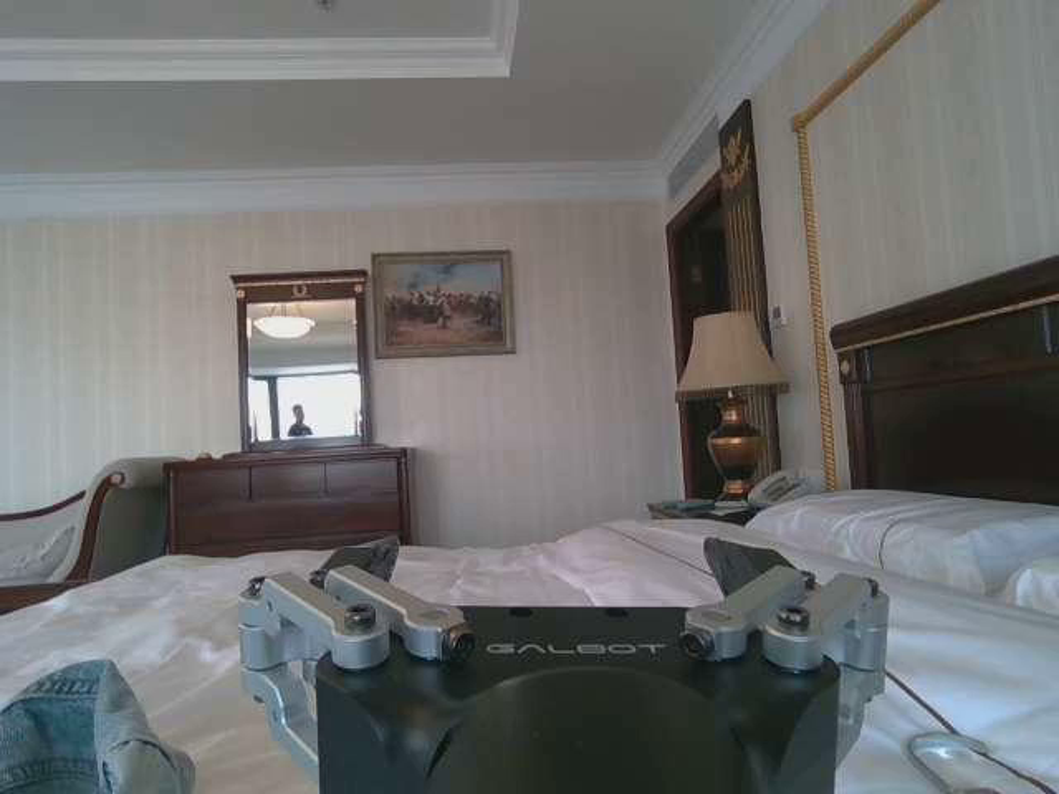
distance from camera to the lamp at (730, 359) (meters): 2.42
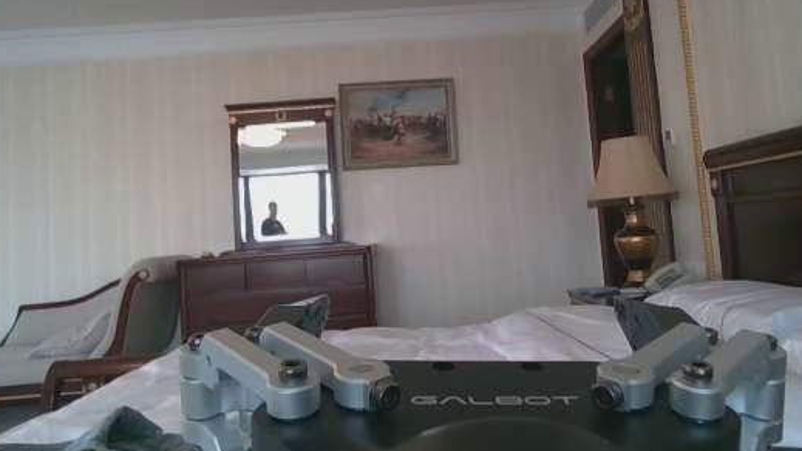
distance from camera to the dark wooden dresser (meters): 3.61
